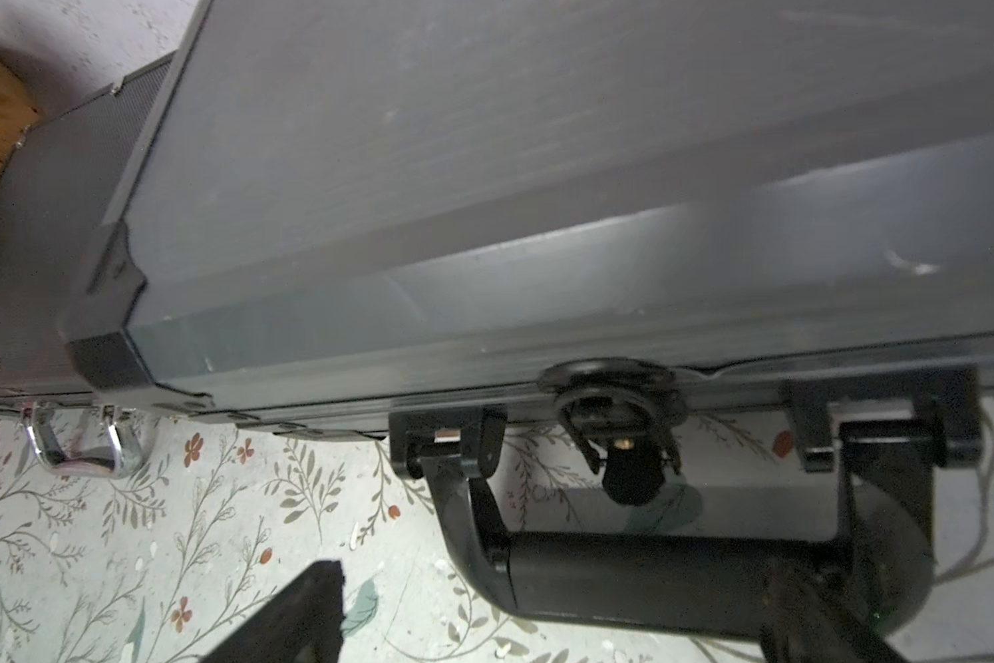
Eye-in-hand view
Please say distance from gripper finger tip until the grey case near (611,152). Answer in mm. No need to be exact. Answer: 83
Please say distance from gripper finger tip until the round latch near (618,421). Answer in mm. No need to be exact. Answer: 37
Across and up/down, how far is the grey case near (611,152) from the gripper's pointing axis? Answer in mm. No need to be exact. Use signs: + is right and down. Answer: [10, -80]
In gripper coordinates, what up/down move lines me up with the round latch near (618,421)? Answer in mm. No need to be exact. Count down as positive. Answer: -22
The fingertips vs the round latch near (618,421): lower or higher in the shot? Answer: lower
